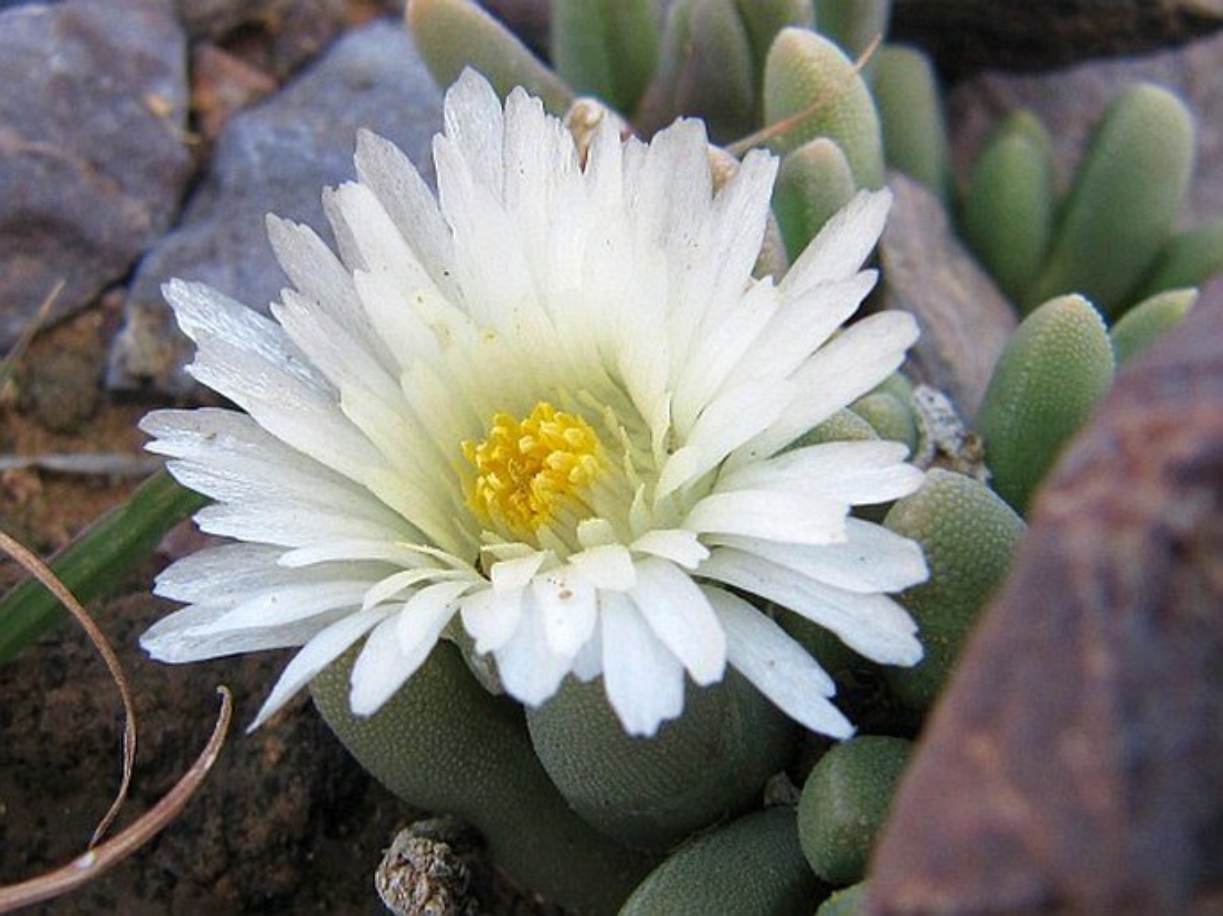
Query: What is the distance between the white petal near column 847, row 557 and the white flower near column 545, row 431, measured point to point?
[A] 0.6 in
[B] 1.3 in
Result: [A]
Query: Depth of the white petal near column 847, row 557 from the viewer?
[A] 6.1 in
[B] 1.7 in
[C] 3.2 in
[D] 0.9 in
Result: [C]
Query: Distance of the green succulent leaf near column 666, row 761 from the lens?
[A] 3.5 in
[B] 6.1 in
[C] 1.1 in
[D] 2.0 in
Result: [A]
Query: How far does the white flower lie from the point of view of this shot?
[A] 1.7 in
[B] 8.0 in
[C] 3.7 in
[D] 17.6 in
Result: [C]
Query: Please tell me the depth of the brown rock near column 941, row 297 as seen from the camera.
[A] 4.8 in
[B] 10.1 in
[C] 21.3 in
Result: [A]
